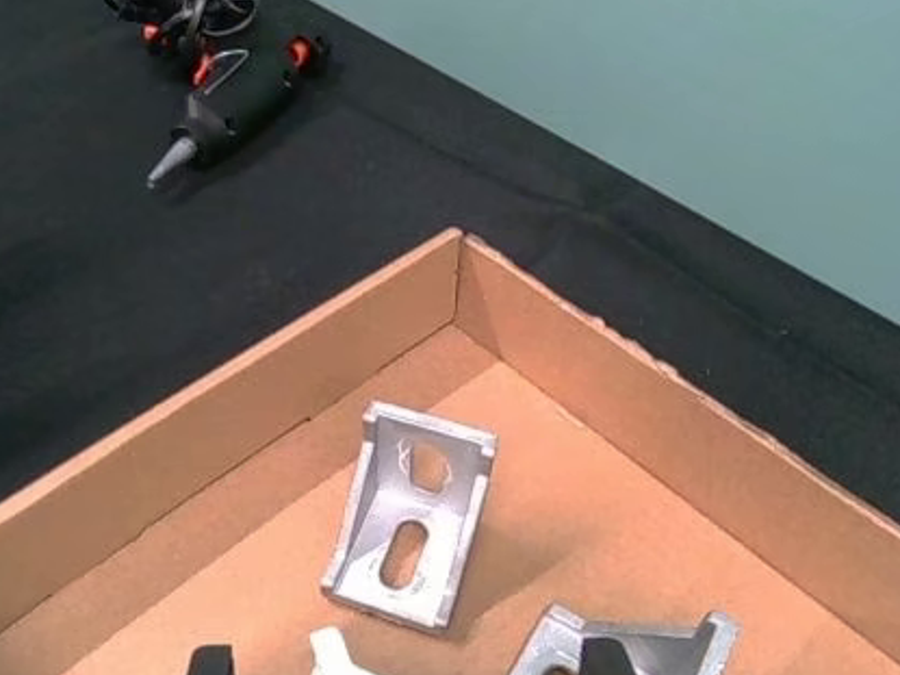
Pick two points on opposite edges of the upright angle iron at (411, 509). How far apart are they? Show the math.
Real size: about 5.5 cm
Edge pixels: (385, 615), (435, 417)
Size in the image = sqrt((435 - 385)^2 + (615 - 417)^2) = 204 px
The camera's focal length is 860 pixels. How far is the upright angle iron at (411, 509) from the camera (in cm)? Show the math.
Distance = focal length * real size / size in the image = 860 * 5.5 / 204 = 23.2 cm
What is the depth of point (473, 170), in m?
0.358
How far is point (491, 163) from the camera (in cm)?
36.1
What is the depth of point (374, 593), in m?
0.230
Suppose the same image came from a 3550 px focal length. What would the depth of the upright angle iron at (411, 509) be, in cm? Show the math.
Distance = focal length * real size / size in the image = 3550 * 5.5 / 204 = 95.7 cm
